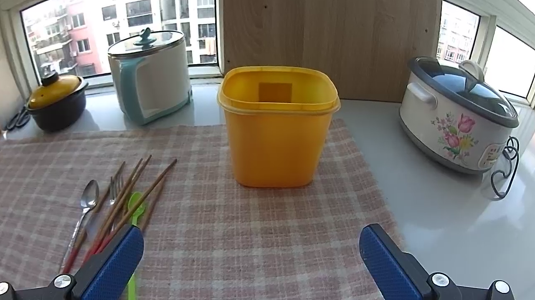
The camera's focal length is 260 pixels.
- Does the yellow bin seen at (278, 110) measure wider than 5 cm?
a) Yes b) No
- a
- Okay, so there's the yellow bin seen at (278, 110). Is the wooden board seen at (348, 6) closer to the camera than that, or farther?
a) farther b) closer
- a
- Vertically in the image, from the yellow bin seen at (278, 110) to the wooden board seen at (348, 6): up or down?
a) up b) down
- a
